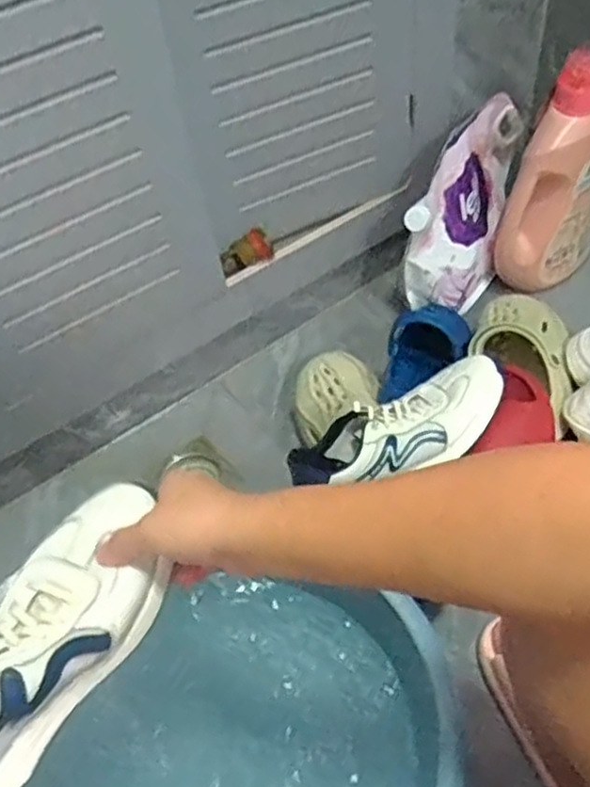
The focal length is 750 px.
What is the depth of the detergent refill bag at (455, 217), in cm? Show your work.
Endpoints: (501, 92), (456, 312)
Physical size ≈ 32.2 cm
Size in pixels = sqrt((501 - 456)^2 + (312 - 92)^2) = 225 px
Distance from the camera = focal length * physical size / size in pixels = 750 * 32.2 / 225 = 107.3 cm
